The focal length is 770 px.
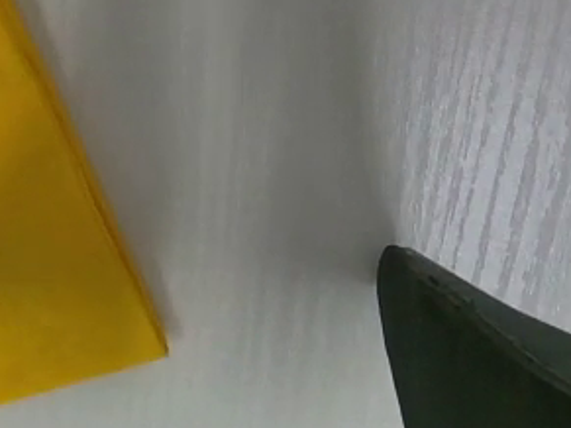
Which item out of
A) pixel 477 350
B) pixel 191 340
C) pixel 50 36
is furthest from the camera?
pixel 191 340

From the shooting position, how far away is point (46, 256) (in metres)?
0.145

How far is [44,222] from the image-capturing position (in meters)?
0.142

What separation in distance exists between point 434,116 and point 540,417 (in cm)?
6.4

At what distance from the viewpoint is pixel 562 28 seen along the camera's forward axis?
13.6cm

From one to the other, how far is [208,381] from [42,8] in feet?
0.265

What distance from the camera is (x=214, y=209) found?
0.144 meters

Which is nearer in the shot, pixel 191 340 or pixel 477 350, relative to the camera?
pixel 477 350

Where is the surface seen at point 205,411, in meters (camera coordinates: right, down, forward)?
(-0.017, 0.041, 0.161)

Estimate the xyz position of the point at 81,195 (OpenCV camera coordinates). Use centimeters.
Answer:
(-3.8, -0.3, 14.0)

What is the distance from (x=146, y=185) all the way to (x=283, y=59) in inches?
1.35

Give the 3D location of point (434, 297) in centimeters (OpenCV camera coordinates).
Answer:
(2.2, 1.3, 12.4)

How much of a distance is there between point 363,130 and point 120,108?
0.144ft

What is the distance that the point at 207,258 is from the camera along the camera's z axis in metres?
0.148

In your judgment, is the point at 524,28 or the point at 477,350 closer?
the point at 477,350

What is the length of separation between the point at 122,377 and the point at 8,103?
6.2cm

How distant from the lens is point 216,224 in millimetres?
145

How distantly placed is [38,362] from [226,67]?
2.83 inches

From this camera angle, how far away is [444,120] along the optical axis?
0.462 feet

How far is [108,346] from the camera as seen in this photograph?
0.153 m

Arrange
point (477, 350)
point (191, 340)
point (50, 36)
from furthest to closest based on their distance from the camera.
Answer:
point (191, 340) > point (50, 36) > point (477, 350)

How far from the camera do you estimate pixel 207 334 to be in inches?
6.07
